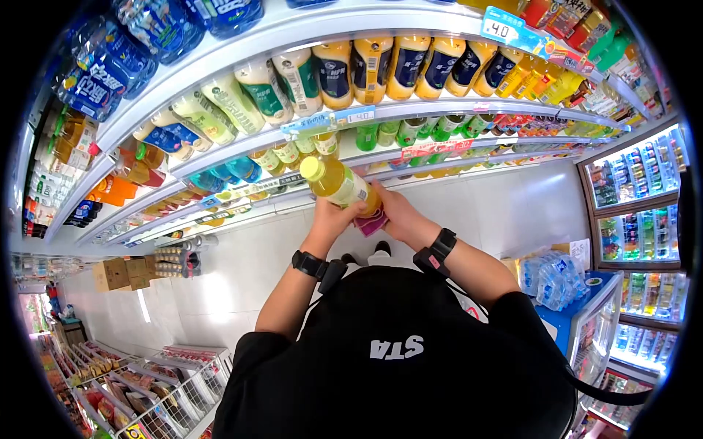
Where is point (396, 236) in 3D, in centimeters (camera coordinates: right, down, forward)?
(8.4, 2.9, 42.1)

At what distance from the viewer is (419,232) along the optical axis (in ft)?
1.269

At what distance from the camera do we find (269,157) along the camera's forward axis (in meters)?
0.551

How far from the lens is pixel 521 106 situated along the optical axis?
0.424 meters

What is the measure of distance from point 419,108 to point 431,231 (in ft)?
0.888

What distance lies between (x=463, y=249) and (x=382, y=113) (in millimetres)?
315

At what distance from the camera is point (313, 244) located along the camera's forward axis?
0.398 m

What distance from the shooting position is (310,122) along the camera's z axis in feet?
1.381

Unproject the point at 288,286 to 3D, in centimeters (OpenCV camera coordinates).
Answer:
(-11.3, 11.6, 37.8)

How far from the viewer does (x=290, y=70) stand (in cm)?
27.5

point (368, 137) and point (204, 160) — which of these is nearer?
point (204, 160)

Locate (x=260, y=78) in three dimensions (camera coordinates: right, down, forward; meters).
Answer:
(-0.139, -0.216, 0.268)

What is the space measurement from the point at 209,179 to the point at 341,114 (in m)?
0.456

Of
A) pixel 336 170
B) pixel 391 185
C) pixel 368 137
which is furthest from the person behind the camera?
pixel 391 185

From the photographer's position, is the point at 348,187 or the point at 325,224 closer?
the point at 348,187

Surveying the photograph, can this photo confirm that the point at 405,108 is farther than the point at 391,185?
No

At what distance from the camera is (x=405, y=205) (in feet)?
1.315

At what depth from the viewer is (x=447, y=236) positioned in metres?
0.376

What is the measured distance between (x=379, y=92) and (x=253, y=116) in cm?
24.9

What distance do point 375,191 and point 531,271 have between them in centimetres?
129.4

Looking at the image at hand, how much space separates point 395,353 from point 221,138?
0.474 meters

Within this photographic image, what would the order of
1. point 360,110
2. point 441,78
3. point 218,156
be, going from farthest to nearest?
point 218,156, point 360,110, point 441,78

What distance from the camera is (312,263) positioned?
401mm
